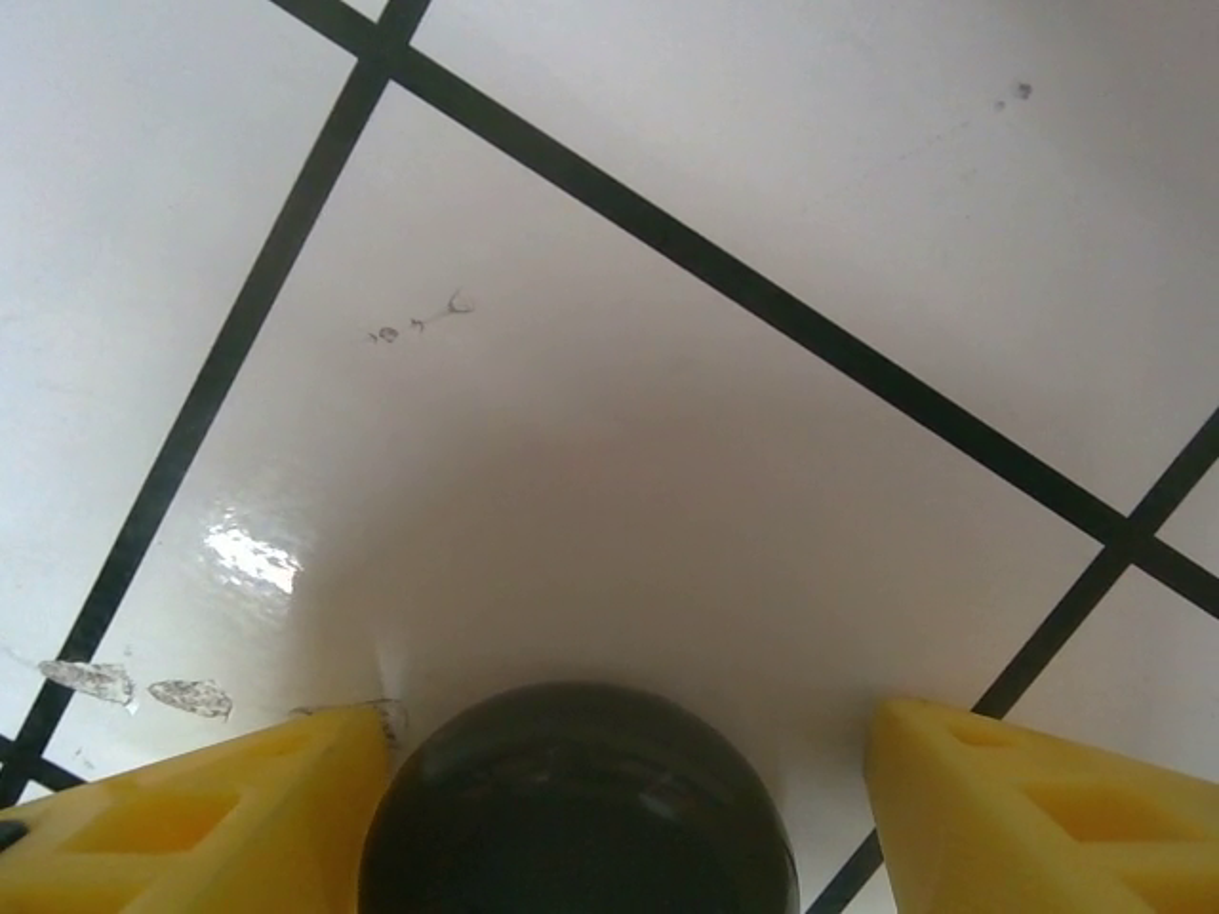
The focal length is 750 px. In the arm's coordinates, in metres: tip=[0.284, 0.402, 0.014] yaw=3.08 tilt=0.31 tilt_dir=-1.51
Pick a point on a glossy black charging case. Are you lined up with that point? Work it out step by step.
Glossy black charging case: at (572, 808)
Spot straight below the gripper: (625, 742)
Gap right in the picture ≈ -0.005 m
Gap up in the picture ≈ 0.003 m
Picture right, in the arm's axes = (cos(yaw), sin(yaw)) = (cos(3.08), sin(3.08)) = (-0.998, 0.062)
Picture up, in the arm's axes = (-sin(yaw), cos(yaw)) = (-0.062, -0.998)
Move = gap right · picture right + gap up · picture up = -0.005 · (-0.998, 0.062) + 0.003 · (-0.062, -0.998) = (0.005, -0.003) m
New position = tip + move = (0.284, 0.402) + (0.005, -0.003) = (0.289, 0.399) m
Distance to move = √(0.005² + (-0.003)²) = 0.006 m
Lined up (within 0.02 m)? 0.006 < 0.02, so yes
